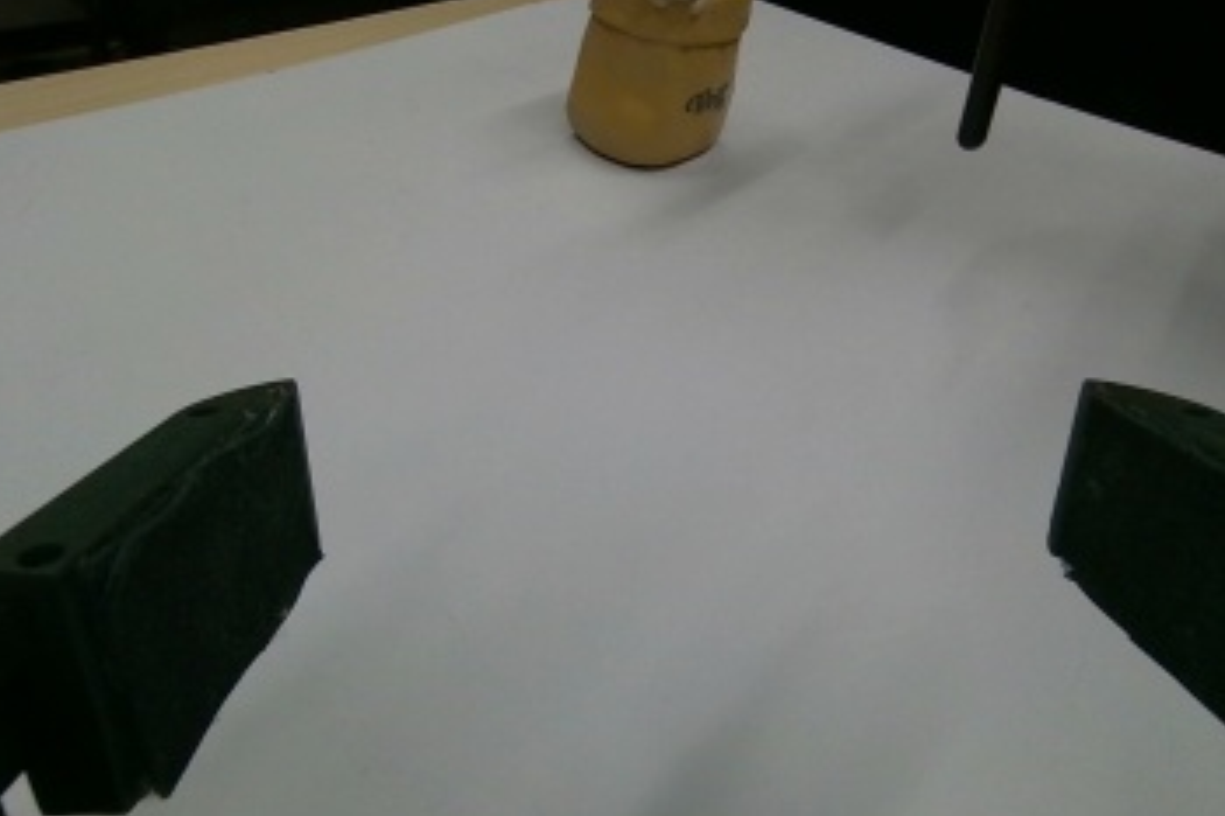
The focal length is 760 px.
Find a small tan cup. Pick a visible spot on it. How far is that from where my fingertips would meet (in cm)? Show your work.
Where the fingertips would meet: at (695, 457), depth ≈ 11.4 cm
Small tan cup: at (656, 71), depth ≈ 34.1 cm
Ahead = object depth - fingertip depth = 34.1 - 11.4 = 22.7 cm
Right of the fingertips ≈ 0.2 cm
Down from the fingertips ≈ -15.8 cm
Straight-line distance = √(ahead² + right² + down²) = √(22.7² + 0.2² + (-15.8)²) = 27.7 cm
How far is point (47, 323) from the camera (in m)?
0.233
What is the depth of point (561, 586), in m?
0.194
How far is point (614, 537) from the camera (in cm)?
20.8
